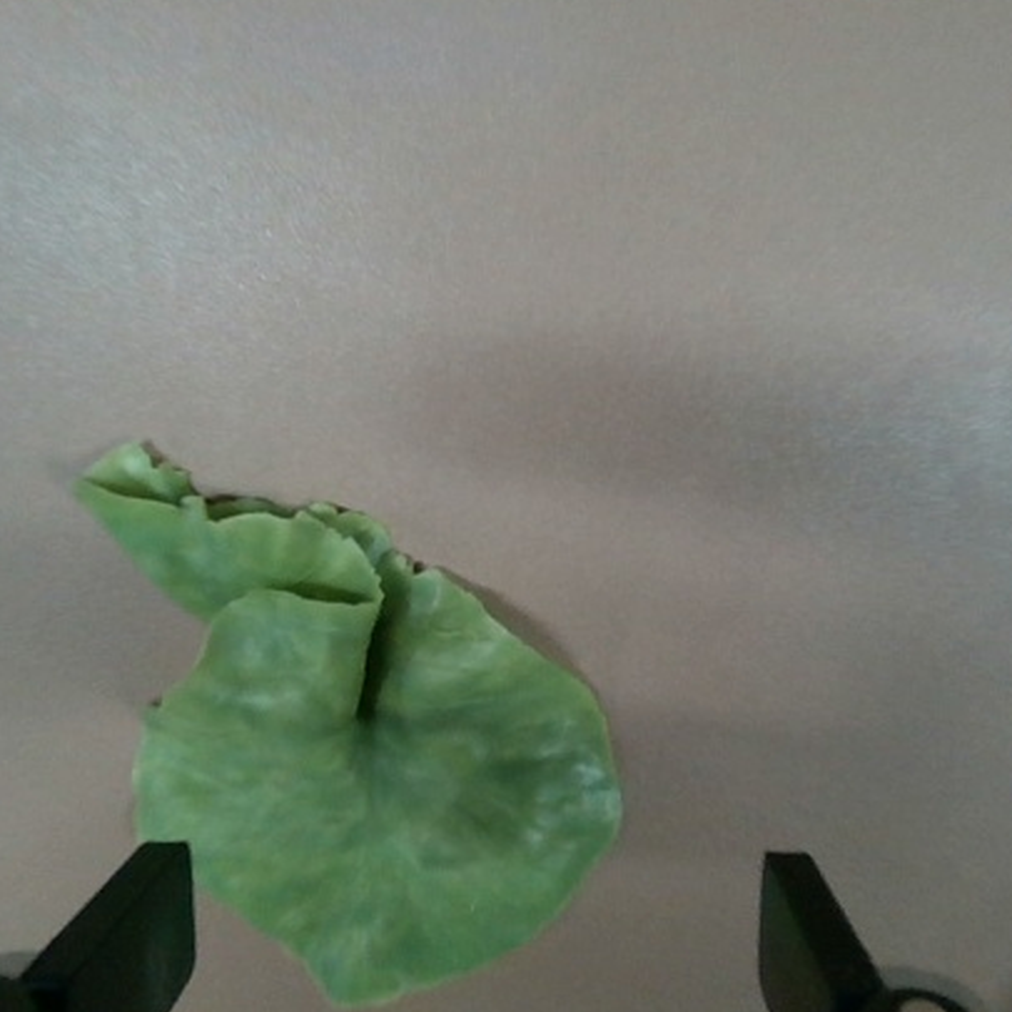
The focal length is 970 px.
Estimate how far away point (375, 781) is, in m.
0.225
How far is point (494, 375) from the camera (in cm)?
21.1
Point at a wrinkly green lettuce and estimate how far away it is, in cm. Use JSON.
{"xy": [385, 781], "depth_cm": 22.5}
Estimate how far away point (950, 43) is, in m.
0.200
